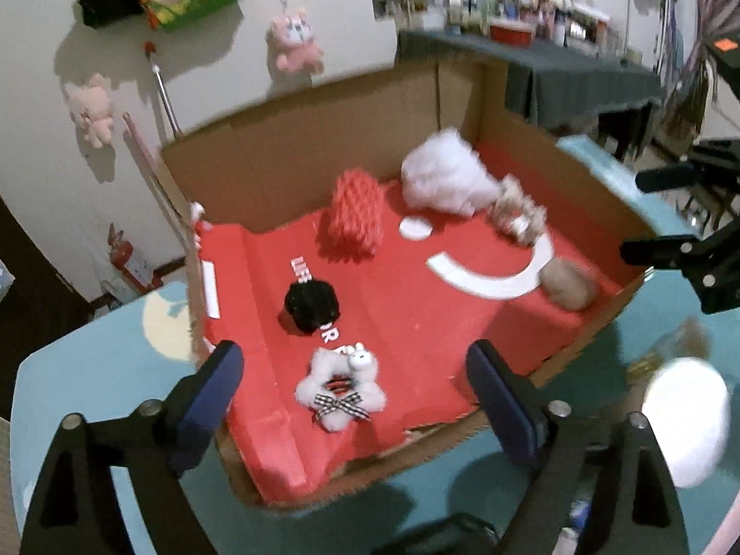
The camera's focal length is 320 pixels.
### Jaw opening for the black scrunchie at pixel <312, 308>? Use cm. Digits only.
4.0

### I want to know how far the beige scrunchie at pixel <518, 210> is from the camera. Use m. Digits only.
0.263

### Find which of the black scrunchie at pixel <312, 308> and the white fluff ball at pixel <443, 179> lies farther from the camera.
white fluff ball

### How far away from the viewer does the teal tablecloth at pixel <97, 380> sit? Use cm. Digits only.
23.0

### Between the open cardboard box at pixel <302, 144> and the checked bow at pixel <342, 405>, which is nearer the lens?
checked bow

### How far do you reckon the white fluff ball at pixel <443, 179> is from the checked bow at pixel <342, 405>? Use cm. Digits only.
20.7

